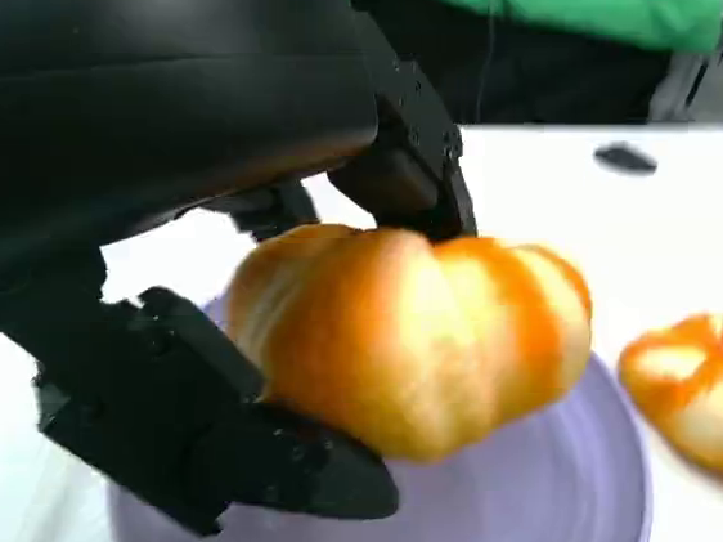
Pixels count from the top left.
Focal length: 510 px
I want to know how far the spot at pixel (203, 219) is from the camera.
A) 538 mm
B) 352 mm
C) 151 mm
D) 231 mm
B
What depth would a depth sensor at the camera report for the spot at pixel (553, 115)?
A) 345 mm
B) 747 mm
B
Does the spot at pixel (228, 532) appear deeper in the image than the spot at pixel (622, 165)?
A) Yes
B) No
B
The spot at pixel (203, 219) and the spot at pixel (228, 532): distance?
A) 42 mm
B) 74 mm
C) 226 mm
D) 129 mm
C
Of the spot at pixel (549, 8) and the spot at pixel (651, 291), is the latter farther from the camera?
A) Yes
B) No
B
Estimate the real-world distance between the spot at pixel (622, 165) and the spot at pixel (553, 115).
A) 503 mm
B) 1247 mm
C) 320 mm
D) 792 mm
C
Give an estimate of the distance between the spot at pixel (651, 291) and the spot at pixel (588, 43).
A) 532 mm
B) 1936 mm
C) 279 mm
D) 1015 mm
A
